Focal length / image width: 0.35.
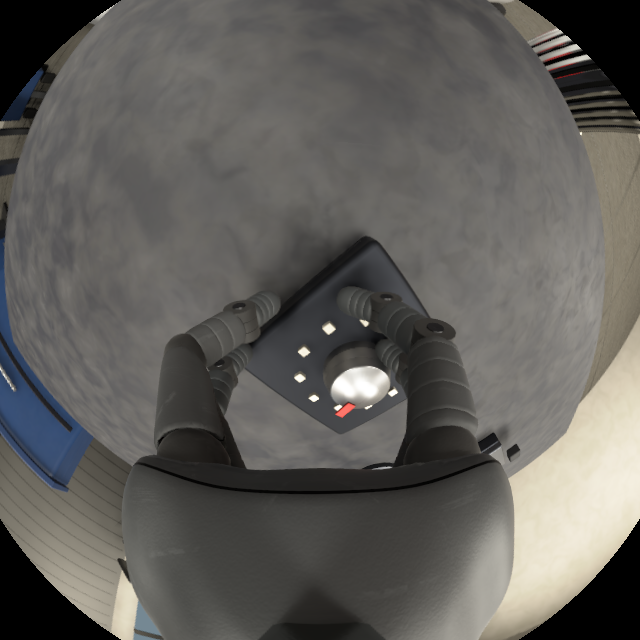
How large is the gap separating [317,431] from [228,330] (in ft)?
0.665

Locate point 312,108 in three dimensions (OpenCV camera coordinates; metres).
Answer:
(-0.005, -0.139, 0.103)

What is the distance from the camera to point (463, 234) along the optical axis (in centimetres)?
14.4

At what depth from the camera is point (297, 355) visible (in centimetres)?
15.5

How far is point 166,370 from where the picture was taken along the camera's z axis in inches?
2.33

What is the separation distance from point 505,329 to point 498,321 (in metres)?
0.020

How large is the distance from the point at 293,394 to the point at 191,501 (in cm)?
15.3

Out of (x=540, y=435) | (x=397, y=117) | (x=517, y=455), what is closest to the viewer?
(x=397, y=117)

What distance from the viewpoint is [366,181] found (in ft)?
0.422

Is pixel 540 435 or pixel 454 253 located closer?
pixel 454 253

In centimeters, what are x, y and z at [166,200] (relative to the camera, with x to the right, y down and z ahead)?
(-11.5, -9.0, 12.6)

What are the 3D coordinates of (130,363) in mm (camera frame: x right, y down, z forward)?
(-222, 51, 198)

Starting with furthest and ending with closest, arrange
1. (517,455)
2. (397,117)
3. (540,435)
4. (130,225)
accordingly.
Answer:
(540,435)
(517,455)
(130,225)
(397,117)

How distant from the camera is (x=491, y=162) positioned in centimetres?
11.3

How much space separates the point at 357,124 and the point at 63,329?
0.426 meters

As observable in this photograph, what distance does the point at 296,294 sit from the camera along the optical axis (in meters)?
0.154

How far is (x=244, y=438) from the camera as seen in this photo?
10.00 inches

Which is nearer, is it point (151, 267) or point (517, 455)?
point (151, 267)

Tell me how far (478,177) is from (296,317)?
0.579ft

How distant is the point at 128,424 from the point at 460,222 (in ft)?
1.714

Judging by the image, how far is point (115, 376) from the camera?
0.210 m

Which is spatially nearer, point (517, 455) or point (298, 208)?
point (298, 208)

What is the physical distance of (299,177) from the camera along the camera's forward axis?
0.417 ft
